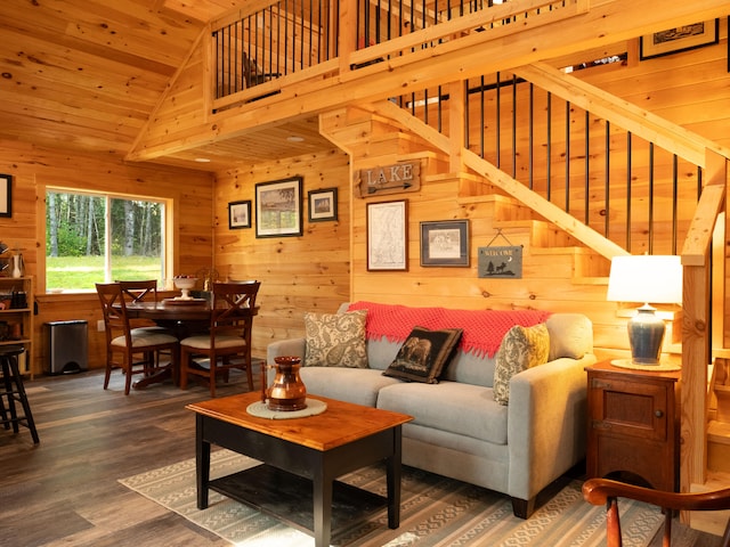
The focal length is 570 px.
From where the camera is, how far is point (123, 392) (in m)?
4.94

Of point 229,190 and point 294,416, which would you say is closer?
point 294,416

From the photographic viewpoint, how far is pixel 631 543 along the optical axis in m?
2.33

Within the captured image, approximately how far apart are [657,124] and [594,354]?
133 centimetres

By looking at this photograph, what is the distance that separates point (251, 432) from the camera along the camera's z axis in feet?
7.97

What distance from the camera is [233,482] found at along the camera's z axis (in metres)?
2.60

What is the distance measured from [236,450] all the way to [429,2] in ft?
17.4

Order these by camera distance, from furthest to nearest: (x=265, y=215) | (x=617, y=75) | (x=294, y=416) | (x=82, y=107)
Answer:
(x=265, y=215) > (x=82, y=107) > (x=617, y=75) > (x=294, y=416)

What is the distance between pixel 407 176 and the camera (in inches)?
161

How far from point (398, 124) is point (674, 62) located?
194 centimetres

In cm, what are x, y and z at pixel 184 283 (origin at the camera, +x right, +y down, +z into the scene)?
(-173, 9, 544)

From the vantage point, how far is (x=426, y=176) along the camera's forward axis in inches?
158

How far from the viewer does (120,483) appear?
2.91m

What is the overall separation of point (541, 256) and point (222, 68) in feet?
12.1

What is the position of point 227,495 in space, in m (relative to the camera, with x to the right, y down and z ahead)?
(-0.60, 0.97, 2.49)

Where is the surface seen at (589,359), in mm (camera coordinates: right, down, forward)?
(1245, 478, 3164)

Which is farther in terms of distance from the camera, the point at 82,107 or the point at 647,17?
the point at 82,107

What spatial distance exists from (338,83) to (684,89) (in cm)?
234

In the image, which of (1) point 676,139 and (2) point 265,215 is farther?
(2) point 265,215

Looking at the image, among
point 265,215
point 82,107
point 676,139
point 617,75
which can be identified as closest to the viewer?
point 676,139

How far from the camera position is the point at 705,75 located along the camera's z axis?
3535 millimetres

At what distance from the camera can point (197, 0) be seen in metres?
5.41

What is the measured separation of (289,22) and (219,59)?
1.30 m
